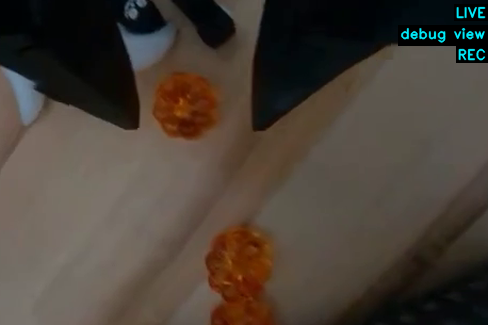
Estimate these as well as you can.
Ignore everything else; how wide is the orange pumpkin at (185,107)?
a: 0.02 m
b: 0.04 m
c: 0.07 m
a
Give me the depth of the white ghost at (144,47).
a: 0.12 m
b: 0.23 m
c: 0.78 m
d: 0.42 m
a
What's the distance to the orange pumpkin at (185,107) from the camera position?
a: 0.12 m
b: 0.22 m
a
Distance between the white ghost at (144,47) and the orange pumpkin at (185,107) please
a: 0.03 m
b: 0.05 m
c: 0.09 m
a
